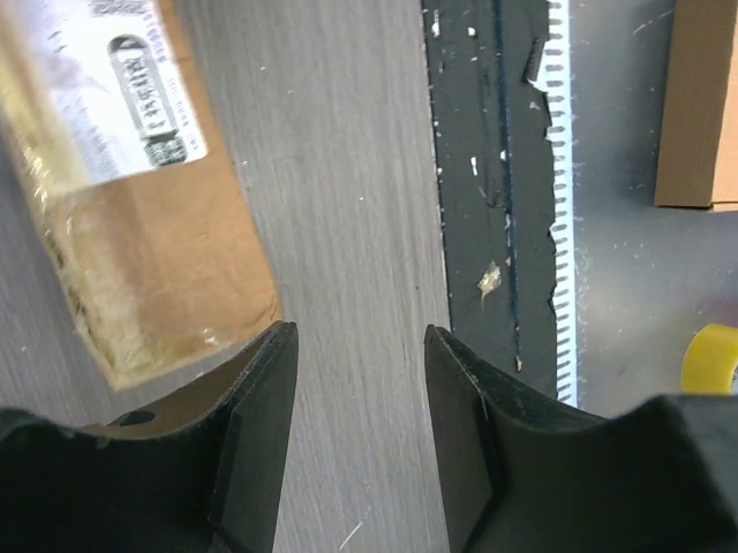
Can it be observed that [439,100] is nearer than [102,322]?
No

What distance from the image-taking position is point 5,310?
216 millimetres

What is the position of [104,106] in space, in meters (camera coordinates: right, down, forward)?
(-0.094, -0.061, 0.158)

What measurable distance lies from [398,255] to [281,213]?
0.276 feet

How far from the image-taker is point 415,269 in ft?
1.03

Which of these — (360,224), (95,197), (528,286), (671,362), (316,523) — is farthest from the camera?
(671,362)

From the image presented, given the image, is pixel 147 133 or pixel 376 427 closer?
pixel 147 133

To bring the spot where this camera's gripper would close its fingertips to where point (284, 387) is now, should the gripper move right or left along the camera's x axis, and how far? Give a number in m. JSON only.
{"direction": "left", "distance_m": 0.020}

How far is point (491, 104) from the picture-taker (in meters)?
0.32

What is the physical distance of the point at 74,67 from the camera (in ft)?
0.51

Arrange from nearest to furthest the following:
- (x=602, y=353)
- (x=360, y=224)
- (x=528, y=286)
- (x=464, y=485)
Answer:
1. (x=464, y=485)
2. (x=360, y=224)
3. (x=528, y=286)
4. (x=602, y=353)

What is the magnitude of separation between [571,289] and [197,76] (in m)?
0.33

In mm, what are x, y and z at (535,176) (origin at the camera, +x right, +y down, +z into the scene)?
(126, -78, 344)

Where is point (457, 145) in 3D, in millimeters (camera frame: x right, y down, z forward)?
(60, -92, 312)

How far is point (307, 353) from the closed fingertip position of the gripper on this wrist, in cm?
14.7

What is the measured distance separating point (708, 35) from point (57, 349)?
1.658ft

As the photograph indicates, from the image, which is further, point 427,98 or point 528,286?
point 528,286

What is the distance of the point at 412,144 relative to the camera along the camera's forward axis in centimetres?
29.7

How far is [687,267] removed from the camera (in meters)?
0.45

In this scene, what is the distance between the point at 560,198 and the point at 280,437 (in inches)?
12.43

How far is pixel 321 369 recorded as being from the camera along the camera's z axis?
29.4cm

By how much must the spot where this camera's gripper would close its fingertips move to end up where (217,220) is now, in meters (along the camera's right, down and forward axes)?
(-0.057, -0.041, 0.031)

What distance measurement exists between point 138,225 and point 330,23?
0.565ft

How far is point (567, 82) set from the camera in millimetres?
344

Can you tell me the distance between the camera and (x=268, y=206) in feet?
0.86

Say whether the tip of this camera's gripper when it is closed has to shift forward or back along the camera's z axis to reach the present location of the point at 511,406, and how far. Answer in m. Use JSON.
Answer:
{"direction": "back", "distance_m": 0.069}

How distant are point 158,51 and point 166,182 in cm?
4.8
